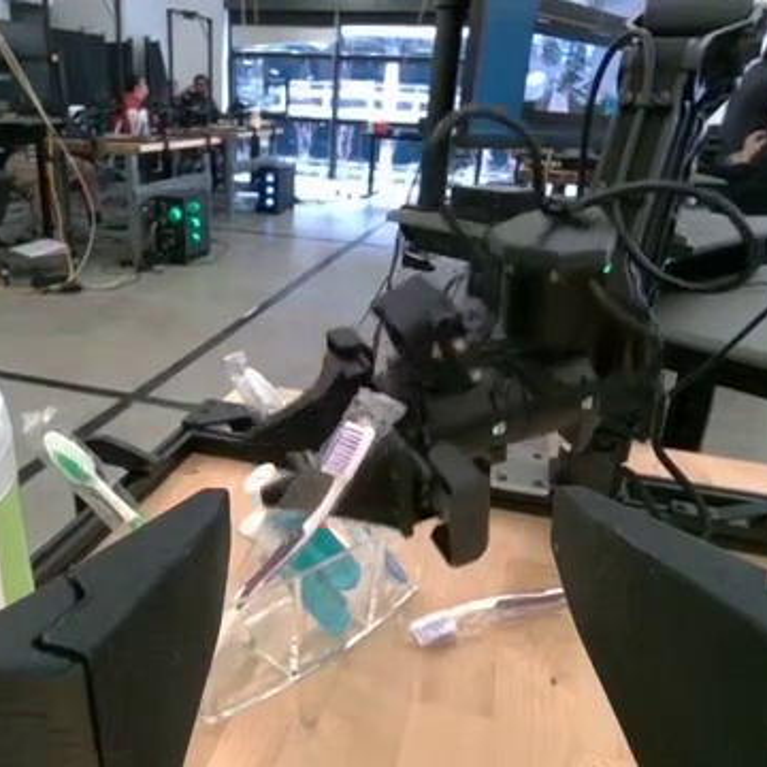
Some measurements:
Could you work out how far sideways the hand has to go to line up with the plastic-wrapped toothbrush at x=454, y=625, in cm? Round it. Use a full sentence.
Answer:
The arm's lateral step to align the jaws with the plastic-wrapped toothbrush at x=454, y=625 is 7 cm to the right.
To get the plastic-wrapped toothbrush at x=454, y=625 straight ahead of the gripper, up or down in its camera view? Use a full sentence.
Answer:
The gripper, to aim squarely at the plastic-wrapped toothbrush at x=454, y=625, must move in the image down.
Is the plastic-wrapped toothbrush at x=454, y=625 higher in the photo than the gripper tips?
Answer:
No.
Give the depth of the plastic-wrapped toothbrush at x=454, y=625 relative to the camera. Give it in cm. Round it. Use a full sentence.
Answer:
The z-distance from the camera to the plastic-wrapped toothbrush at x=454, y=625 is 45 cm.
